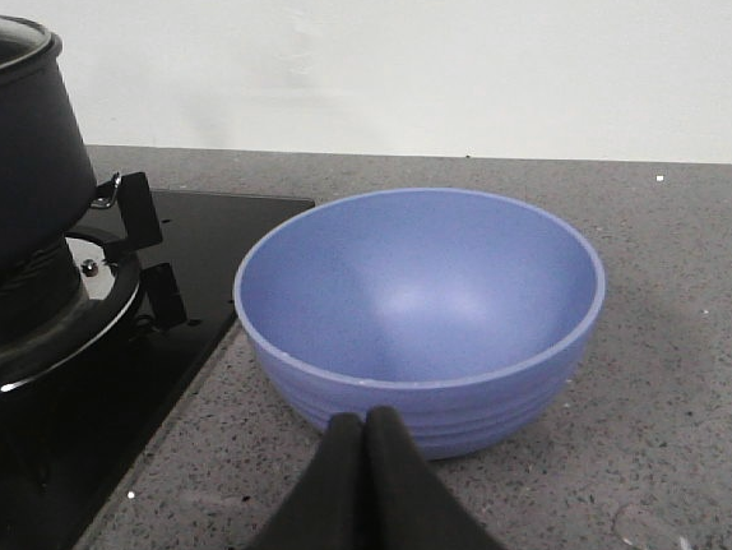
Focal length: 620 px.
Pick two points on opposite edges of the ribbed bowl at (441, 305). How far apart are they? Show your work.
Real span ≈ 13.9 cm
Edge pixels: (241, 266), (579, 357)
Span in pixels = √((579 − 241)² + (357 − 266)²) = 350 px
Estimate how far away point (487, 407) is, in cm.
20.6
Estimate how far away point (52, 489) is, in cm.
26.3
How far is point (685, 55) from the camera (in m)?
0.462
